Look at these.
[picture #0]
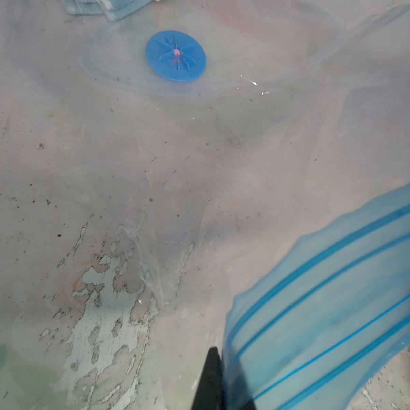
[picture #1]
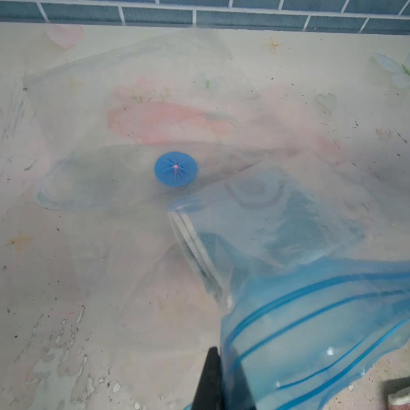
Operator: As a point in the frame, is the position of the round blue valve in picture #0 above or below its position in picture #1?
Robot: Above
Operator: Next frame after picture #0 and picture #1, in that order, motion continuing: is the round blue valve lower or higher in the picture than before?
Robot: Lower
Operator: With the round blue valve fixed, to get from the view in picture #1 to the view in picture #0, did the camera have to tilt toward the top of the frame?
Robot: No
